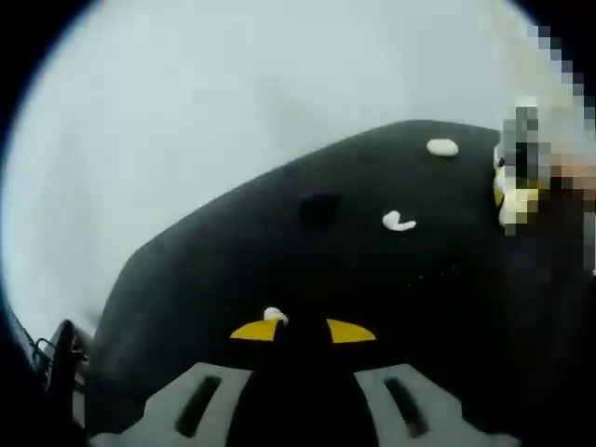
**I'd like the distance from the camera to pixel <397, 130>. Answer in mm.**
531 millimeters

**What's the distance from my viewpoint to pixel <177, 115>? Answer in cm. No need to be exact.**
38 centimeters

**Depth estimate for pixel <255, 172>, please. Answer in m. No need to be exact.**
0.54 meters

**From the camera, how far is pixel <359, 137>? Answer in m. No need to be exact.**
0.57 meters

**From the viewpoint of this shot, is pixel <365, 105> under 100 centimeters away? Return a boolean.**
true

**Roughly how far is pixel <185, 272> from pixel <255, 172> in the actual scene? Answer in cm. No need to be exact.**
38 centimeters

